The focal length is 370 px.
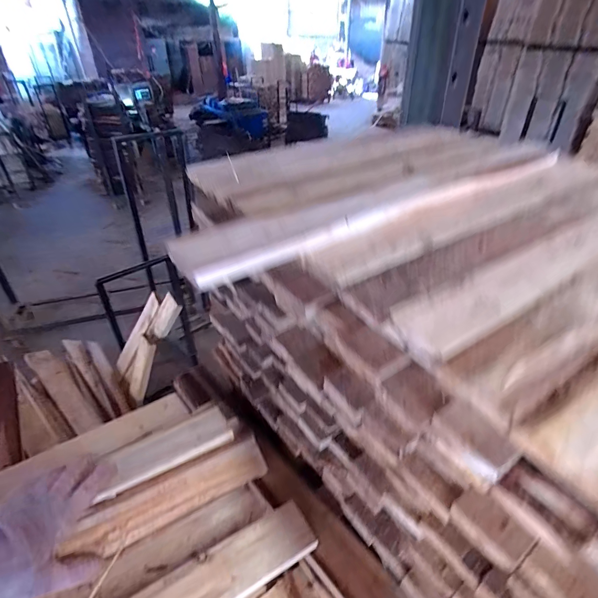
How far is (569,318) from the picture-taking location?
265mm

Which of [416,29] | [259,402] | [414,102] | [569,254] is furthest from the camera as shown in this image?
[414,102]

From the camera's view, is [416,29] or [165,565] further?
[416,29]

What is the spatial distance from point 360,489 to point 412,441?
160 millimetres

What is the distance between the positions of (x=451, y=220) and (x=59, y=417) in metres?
1.087

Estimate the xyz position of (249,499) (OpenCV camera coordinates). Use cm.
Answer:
(-7.4, 29.8, 55.3)

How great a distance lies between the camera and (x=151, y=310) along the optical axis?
41.38 inches

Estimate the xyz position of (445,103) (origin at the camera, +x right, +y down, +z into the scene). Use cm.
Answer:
(38.2, -51.2, 97.2)

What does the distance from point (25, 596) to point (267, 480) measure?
0.284 metres

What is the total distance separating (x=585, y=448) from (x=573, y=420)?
1.6 centimetres

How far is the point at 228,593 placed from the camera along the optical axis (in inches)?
16.46

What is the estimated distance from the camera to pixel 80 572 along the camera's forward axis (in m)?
0.402

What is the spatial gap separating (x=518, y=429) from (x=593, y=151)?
2.577 metres

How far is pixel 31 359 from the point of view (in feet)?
3.874

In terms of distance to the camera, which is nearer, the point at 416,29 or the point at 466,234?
the point at 466,234

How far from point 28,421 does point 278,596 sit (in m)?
0.884

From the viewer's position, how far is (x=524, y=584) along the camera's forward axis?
0.258 meters

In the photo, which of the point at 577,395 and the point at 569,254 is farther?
the point at 569,254

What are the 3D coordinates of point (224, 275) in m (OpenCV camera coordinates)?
(-0.060, -0.019, 0.301)

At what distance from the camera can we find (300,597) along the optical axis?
45.5 cm

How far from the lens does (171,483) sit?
0.491 meters

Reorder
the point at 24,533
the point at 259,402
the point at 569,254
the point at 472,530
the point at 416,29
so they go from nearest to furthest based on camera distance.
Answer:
the point at 472,530 → the point at 569,254 → the point at 24,533 → the point at 259,402 → the point at 416,29

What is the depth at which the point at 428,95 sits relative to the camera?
971 millimetres
